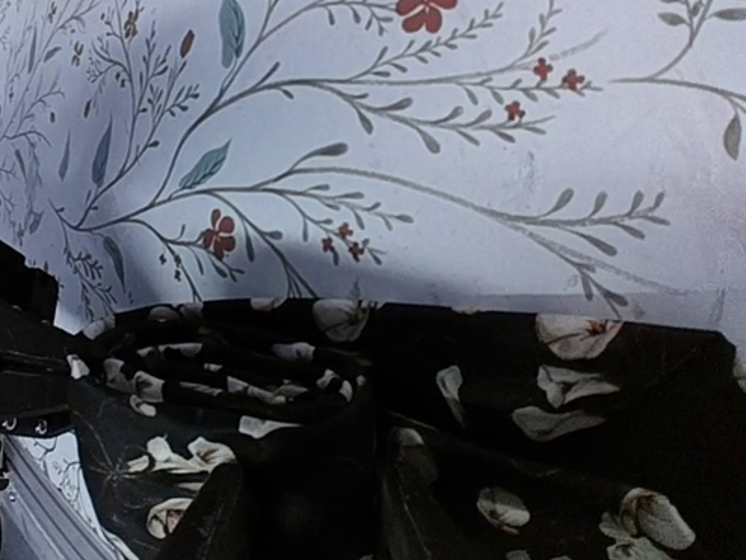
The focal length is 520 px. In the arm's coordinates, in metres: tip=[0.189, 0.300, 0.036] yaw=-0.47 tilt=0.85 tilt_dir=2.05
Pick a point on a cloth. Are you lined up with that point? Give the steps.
Cloth: at (574, 450)
Going straight down, the gripper lands at: (314, 483)
Gap right in the picture: about 0.044 m
Gap up in the picture: about 0.008 m
Picture right, in the arm's axes = (cos(yaw), sin(yaw)) = (cos(-0.47), sin(-0.47)) = (0.892, -0.453)
Picture up, in the arm's axes = (-sin(yaw), cos(yaw)) = (0.453, 0.892)
Move = gap right * picture right + gap up * picture up = 0.044 * (0.892, -0.453) + 0.008 * (0.453, 0.892) = (0.043, -0.013) m
New position = tip + move = (0.189, 0.300) + (0.043, -0.013) = (0.232, 0.287) m
Length of the move = sqrt(0.043^2 + (-0.013)^2) = 0.045 m
Lined up (within 0.02 m)? 0.045 >= 0.02, so no
